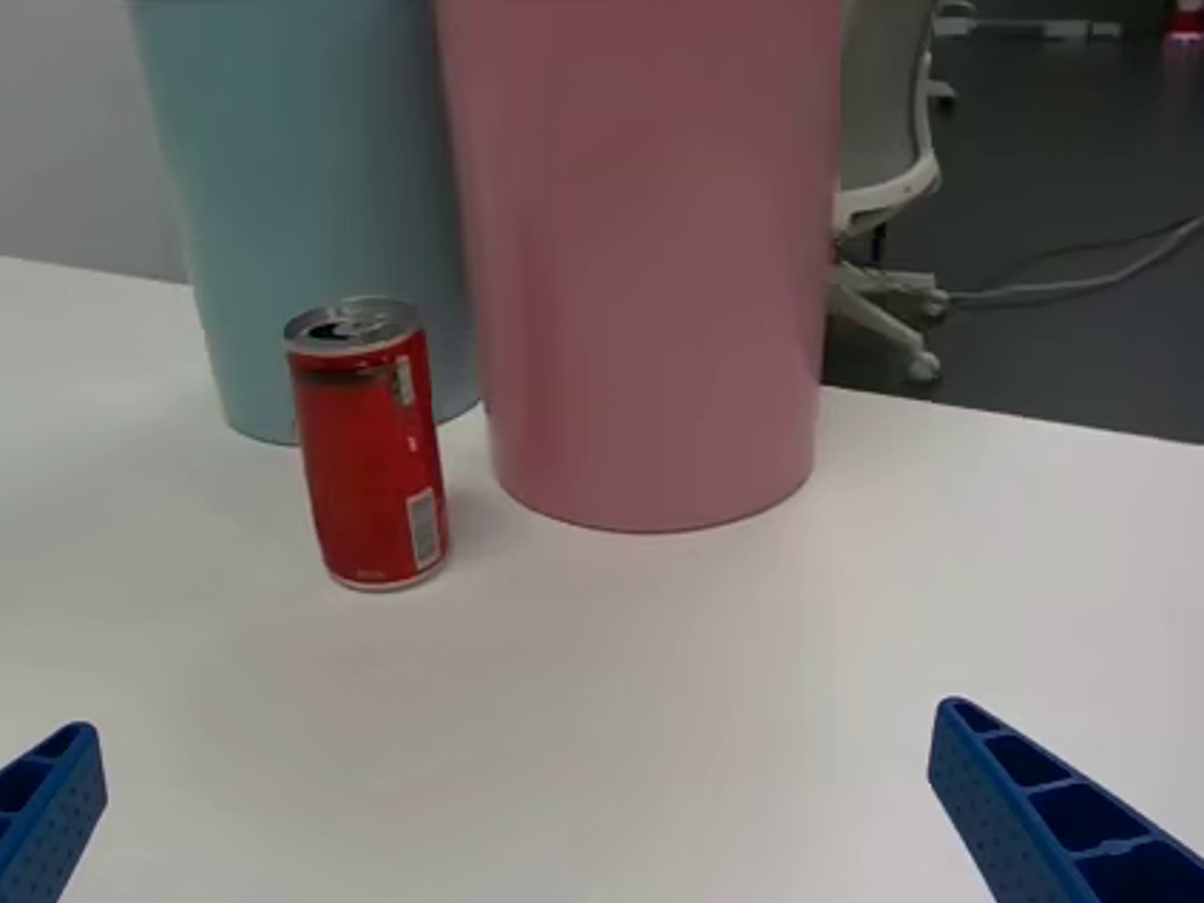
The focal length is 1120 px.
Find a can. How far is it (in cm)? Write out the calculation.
Pixel: (364, 393)
Opposite edges: (349, 299), (390, 586)
Span in pixels = sqrt((390 - 349)**2 + (586 - 299)**2) = 290 px
Actual span ~ 11.1 cm
Distance = focal length * actual span / span in pixels = 1120 * 11.1 / 290 = 42.9 cm
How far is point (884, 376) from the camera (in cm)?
253.3
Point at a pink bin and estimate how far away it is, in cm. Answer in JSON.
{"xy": [648, 177], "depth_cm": 38.8}
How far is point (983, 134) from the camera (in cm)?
441.7
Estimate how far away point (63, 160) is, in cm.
176.6
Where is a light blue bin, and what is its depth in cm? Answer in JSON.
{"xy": [296, 126], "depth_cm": 47.6}
